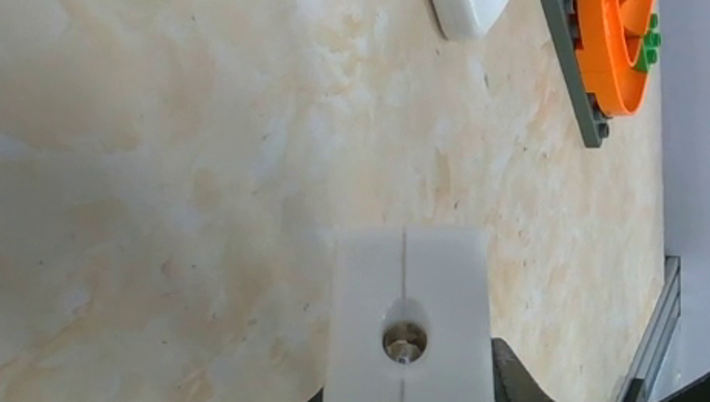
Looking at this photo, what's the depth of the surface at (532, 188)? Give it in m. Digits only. 0.344
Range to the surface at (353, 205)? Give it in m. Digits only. 0.216
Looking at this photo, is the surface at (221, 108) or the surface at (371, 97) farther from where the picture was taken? surface at (371, 97)
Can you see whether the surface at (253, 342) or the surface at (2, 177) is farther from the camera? surface at (253, 342)
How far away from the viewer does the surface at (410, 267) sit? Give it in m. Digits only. 0.086
